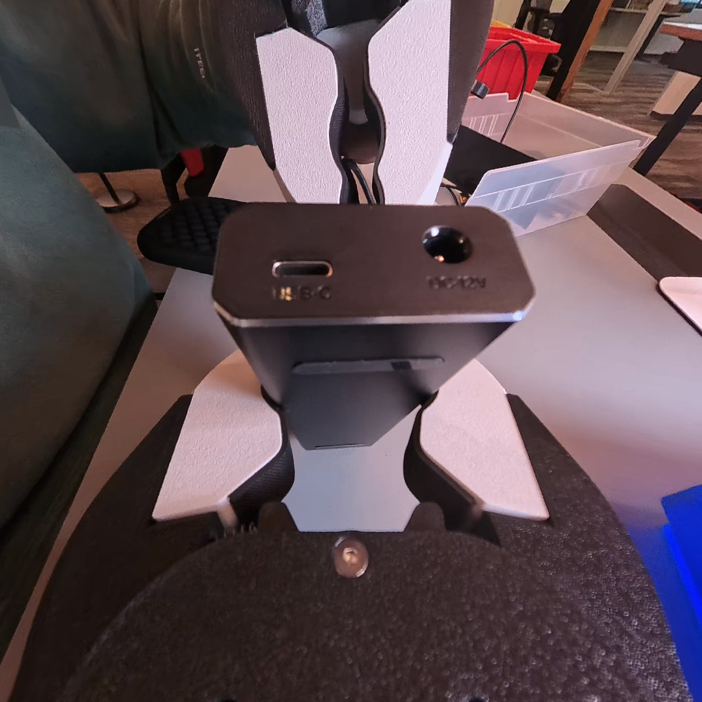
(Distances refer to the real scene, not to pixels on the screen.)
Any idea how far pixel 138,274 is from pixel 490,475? My estimate is 35.2 cm.
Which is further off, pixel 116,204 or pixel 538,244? That would be pixel 116,204.
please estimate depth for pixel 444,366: The depth is 6.4 cm.
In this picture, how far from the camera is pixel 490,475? Around 6.7 cm.
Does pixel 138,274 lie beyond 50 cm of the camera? Nope
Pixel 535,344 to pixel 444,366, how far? ~26.8 cm
